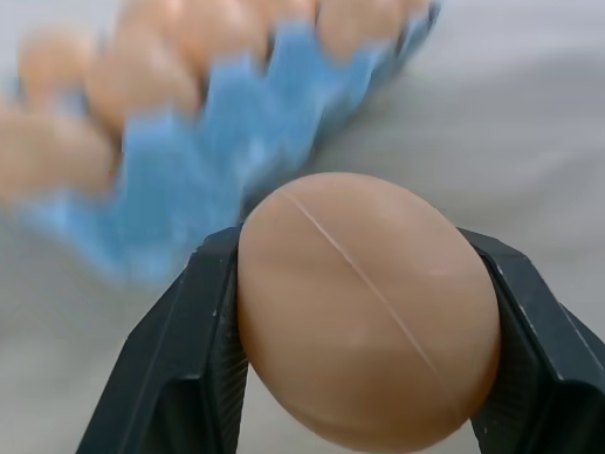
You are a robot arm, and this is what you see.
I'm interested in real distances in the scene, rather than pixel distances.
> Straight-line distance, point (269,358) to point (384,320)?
About 19 millimeters.
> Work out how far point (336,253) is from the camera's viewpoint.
About 69 millimeters.
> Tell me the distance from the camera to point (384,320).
About 64 millimeters.
